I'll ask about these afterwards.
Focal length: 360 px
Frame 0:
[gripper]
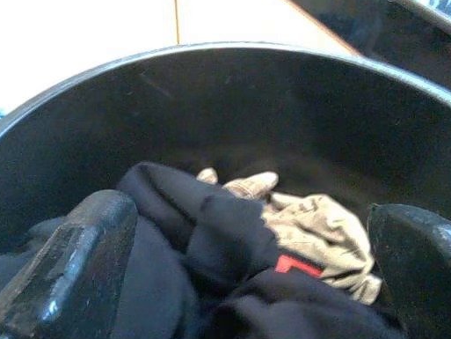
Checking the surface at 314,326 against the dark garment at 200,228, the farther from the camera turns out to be the dark garment at 200,228.
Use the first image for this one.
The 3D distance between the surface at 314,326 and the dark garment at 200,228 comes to 10.4 centimeters.
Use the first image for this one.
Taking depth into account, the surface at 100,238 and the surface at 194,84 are 21.9 centimeters apart.
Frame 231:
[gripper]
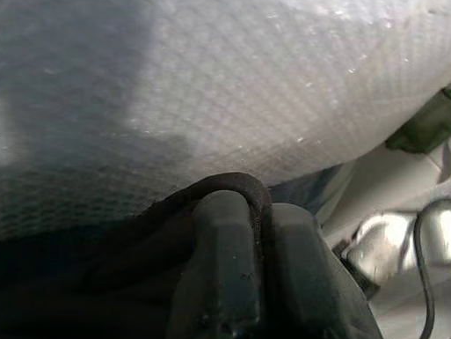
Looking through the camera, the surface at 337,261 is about 7.2 centimeters away.
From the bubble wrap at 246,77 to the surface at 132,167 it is 7.7 centimeters.
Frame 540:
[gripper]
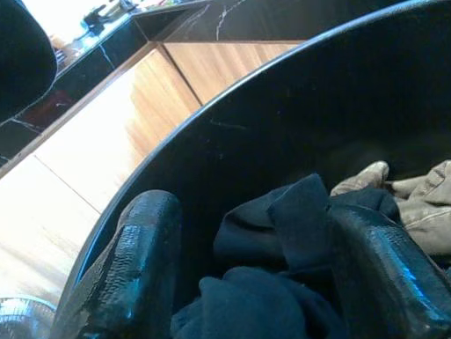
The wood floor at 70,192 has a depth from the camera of 99.3 centimeters.
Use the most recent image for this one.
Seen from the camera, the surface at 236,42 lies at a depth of 74.7 centimeters.
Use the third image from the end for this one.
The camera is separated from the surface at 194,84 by 27.7 centimeters.
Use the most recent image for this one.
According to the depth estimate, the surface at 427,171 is 27.5 centimeters from the camera.
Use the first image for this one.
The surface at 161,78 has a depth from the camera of 26.2 centimeters.
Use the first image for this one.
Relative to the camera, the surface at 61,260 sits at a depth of 6.5 centimeters.
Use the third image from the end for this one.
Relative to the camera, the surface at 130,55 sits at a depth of 24.4 centimeters.
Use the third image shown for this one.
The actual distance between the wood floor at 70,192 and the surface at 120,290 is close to 102.0 centimeters.
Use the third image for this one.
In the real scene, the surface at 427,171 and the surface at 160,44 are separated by 84.5 centimeters, point to point.
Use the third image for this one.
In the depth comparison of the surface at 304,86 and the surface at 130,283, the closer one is the surface at 130,283.
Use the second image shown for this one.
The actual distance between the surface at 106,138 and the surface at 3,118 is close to 4.3 centimeters.
